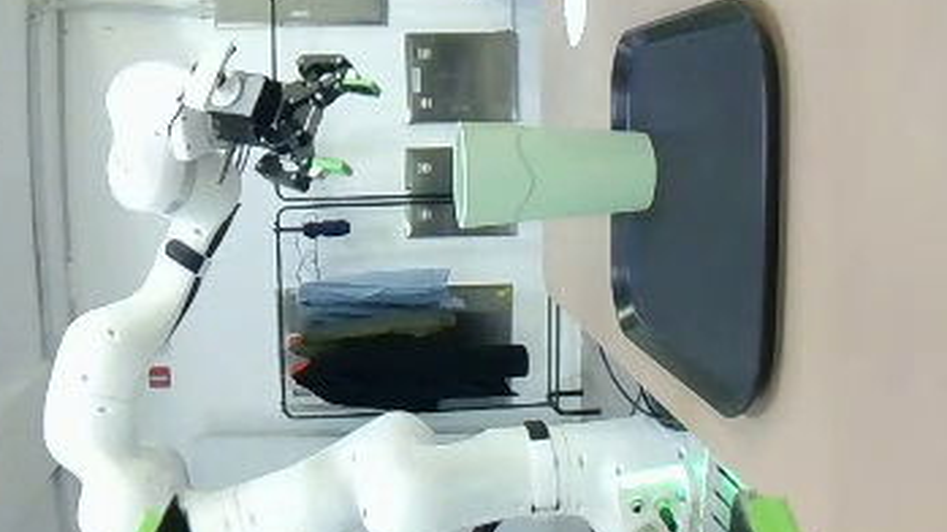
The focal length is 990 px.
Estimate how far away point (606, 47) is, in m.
0.93
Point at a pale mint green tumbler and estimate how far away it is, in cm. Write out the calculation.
Position in the image: (519, 175)
Edges: (554, 128), (554, 218)
Size in pixels = 218 - 128 = 90 px
True size: about 7.1 cm
Distance = focal length * true size / size in pixels = 990 * 7.1 / 90 = 78.1 cm
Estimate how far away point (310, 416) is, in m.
4.46
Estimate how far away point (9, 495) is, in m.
3.50
